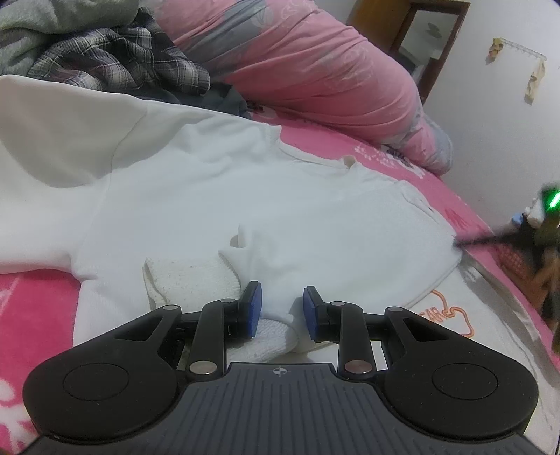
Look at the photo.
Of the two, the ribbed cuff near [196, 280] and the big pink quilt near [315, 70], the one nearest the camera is the ribbed cuff.
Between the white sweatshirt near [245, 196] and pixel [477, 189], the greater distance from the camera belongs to pixel [477, 189].
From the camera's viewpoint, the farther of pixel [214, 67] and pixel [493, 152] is pixel [493, 152].
